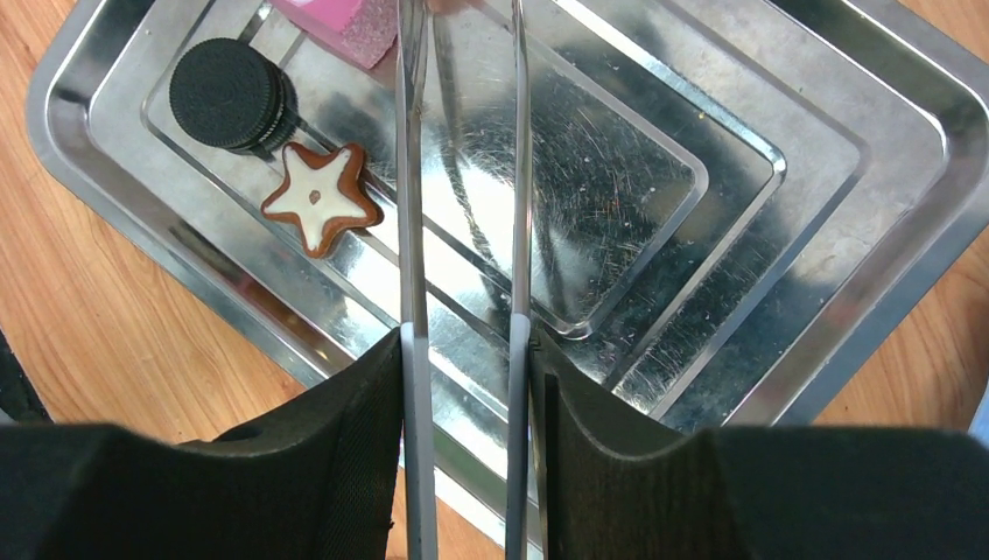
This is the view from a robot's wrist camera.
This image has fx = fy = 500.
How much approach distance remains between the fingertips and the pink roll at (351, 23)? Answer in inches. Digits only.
4.0
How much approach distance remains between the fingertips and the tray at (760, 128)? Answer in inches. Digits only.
3.6
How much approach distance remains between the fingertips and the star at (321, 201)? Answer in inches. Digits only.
3.0
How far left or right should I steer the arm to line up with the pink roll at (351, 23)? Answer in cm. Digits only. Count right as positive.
-4.4
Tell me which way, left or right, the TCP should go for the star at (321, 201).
left
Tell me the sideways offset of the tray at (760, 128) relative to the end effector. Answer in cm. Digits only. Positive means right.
11.3
